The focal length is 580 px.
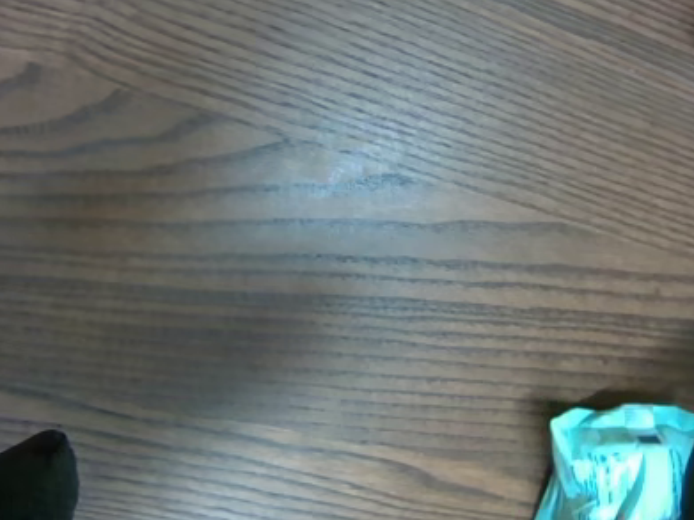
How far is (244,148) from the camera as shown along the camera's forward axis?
0.762 feet

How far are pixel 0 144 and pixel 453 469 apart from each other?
232 mm

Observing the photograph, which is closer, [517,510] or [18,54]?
[18,54]

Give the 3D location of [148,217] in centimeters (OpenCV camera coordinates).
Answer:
(-7.7, -1.7, 22.9)

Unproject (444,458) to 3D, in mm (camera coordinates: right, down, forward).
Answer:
(46, 93, 266)

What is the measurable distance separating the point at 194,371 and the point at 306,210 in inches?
3.17

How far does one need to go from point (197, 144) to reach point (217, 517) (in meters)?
0.157

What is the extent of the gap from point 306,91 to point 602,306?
0.171 m

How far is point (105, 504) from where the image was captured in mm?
238

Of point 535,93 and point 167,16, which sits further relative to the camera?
point 535,93

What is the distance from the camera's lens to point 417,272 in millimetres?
253

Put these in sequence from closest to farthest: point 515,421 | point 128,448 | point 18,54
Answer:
1. point 18,54
2. point 128,448
3. point 515,421

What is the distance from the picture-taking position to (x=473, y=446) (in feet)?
0.881

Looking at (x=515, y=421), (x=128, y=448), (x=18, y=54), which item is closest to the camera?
(x=18, y=54)

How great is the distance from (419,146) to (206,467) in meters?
0.163

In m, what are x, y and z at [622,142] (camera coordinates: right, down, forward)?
(0.130, -0.055, 0.265)

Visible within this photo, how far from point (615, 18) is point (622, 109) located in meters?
0.041

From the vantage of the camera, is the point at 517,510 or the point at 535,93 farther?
the point at 517,510

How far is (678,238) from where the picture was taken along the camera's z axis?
277 millimetres

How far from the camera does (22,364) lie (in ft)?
0.741

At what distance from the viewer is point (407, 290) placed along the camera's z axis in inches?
9.96

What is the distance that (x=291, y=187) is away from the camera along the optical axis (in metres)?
0.238

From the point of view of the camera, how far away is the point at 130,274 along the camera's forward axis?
0.754 ft
